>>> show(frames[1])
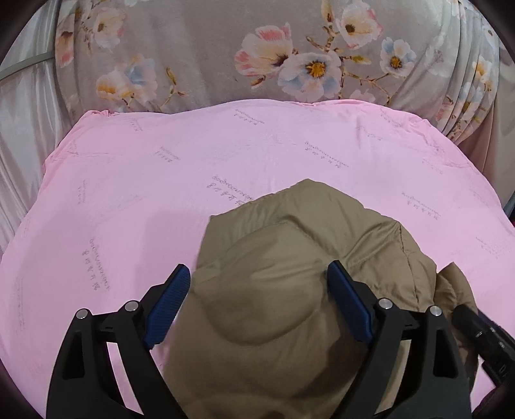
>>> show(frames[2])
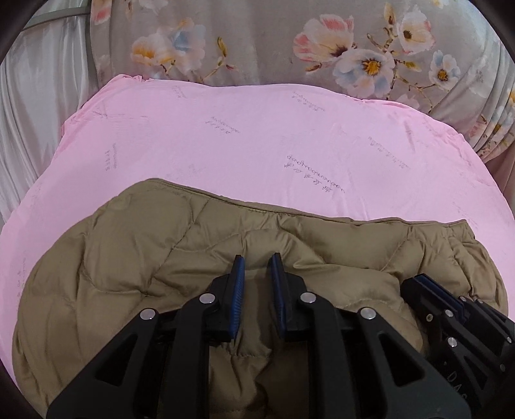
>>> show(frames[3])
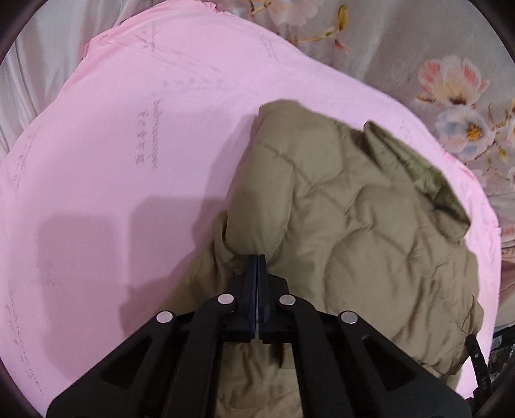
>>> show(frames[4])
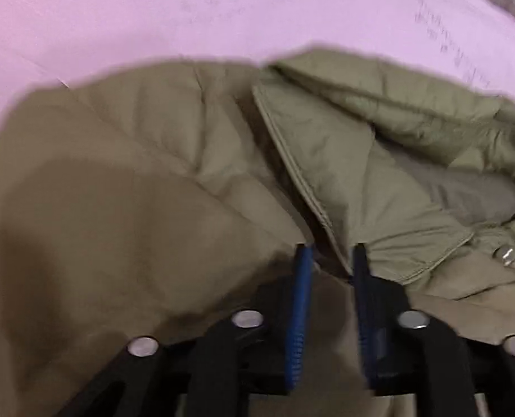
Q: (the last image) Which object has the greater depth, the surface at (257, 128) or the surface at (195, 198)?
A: surface at (257, 128)
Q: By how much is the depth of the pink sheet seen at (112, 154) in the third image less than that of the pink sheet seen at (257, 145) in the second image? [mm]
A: 184
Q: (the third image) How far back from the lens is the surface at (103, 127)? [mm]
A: 139
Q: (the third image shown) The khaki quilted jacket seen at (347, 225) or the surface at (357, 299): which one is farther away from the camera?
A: khaki quilted jacket seen at (347, 225)
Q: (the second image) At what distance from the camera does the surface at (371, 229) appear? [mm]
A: 130
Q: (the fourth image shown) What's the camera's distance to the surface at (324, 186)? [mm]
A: 140
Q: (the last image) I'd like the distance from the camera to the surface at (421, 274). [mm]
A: 138
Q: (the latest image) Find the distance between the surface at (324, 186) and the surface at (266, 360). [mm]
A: 84
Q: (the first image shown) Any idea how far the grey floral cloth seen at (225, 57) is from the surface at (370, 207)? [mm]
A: 559
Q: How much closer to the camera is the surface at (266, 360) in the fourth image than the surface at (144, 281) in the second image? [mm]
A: 25
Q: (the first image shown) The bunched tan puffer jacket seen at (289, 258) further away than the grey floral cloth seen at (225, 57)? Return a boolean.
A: false
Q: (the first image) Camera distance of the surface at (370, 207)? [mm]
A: 279
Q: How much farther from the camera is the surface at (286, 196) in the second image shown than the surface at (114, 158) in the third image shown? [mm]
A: 104
